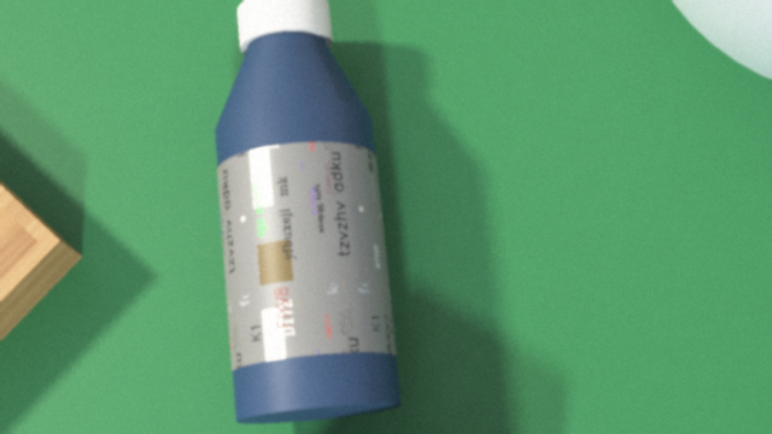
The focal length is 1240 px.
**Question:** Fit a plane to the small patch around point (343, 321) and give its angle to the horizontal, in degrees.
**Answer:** 26

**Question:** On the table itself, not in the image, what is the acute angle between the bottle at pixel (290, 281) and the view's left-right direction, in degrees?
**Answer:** 84

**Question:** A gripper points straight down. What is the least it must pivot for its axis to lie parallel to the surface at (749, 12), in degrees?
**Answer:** 10

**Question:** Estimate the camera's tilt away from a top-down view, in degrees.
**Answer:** 13

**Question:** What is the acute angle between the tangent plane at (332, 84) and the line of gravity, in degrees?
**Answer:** 43

